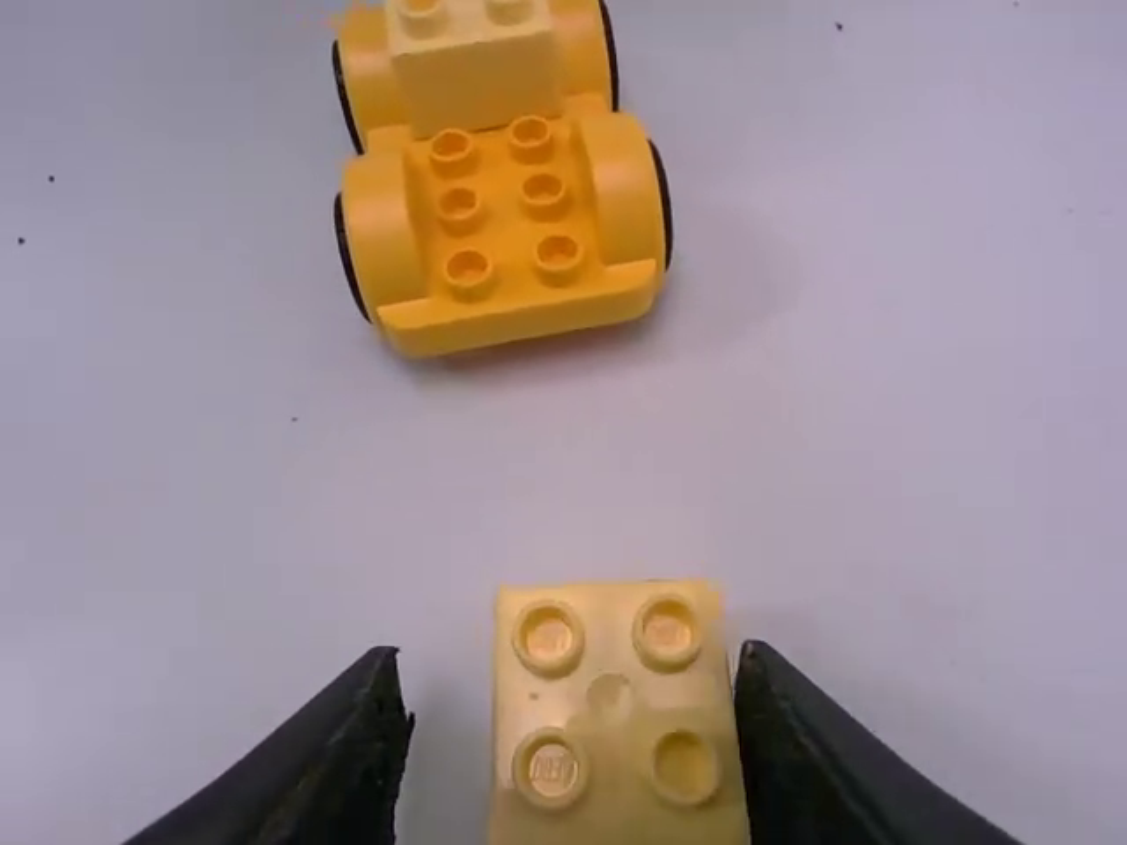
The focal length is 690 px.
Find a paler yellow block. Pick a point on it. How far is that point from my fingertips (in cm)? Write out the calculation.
Where the fingertips would meet: at (570, 683), depth ≈ 9.5 cm
Paler yellow block: at (617, 749), depth ≈ 8.4 cm
Forward = object depth − fingertip depth = 8.4 − 9.5 = -1.1 cm
Right of the fingertips ≈ 0.6 cm
Down from the fingertips ≈ 0.4 cm
Total distance = √(forward² + right² + down²) = √((-1.1)² + 0.6² + 0.4²) = 1.3 cm
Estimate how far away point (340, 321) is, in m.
0.147
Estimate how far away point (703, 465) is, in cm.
12.8
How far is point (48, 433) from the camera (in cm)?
13.8
